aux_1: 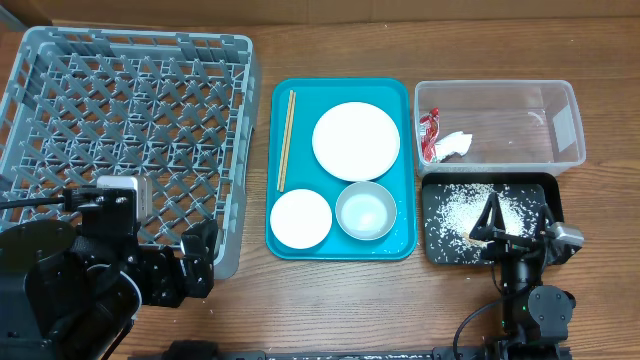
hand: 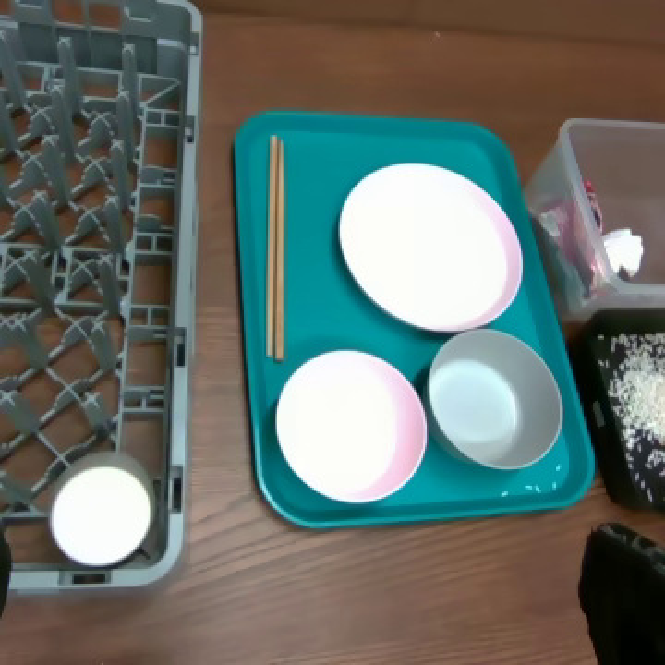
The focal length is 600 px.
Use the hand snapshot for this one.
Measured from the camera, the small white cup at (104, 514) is 13.7in away.
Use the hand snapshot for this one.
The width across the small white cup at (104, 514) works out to 2.3in.
